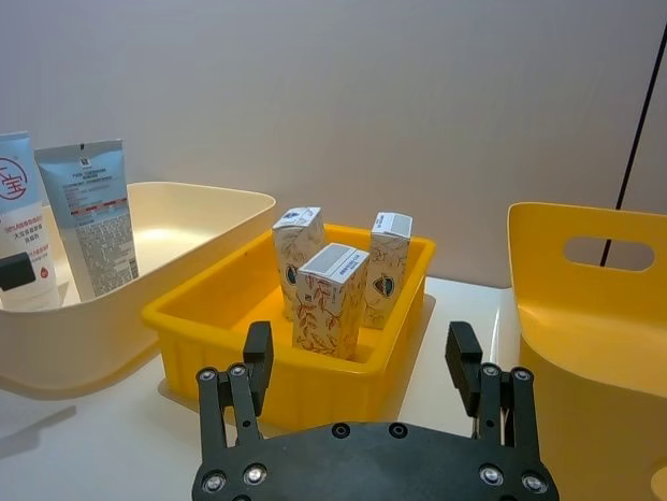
[request] Please report the distance between the lens and point 80,401. A rough figure will do.
[reply] 31 centimetres
[request] Estimate depth: the cartons at 328,292. A rough figure will do.
[reply] 29 centimetres
[request] Is point 602,130 out past 30 centimetres from the camera? Yes or no?
[reply] yes
[request] Which of these is closer to the viewer: point 350,49 or point 149,31?
[reply] point 350,49
